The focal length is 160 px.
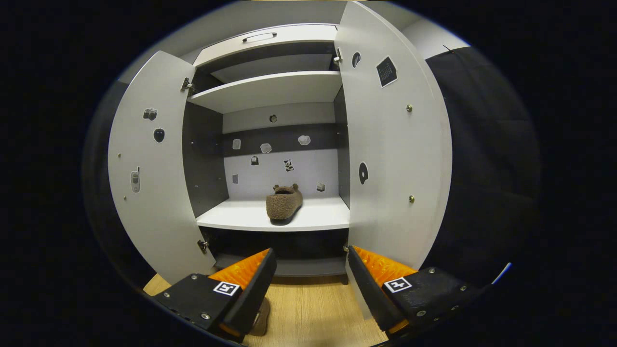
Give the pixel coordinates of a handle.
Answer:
(260, 35)

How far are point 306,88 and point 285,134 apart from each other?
0.778 ft

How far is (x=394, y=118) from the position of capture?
0.490ft

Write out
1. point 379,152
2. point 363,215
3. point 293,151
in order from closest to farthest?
1. point 379,152
2. point 363,215
3. point 293,151

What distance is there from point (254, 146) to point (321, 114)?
323mm

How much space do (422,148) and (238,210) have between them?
0.55 m

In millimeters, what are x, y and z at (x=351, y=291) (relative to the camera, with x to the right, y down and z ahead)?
(161, 499, 420)

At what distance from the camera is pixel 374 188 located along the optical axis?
22.4 cm

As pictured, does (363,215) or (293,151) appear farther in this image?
(293,151)

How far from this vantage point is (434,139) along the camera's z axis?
94mm

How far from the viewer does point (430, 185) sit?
10.5 cm

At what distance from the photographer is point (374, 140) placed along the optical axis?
0.691ft

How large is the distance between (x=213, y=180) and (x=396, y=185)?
62.3cm

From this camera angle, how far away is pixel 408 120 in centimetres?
12.5

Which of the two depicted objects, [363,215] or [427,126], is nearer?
[427,126]

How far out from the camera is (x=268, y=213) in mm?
399

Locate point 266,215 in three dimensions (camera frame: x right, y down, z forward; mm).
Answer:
(-134, 137, 458)

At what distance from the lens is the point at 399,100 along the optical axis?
0.13 metres
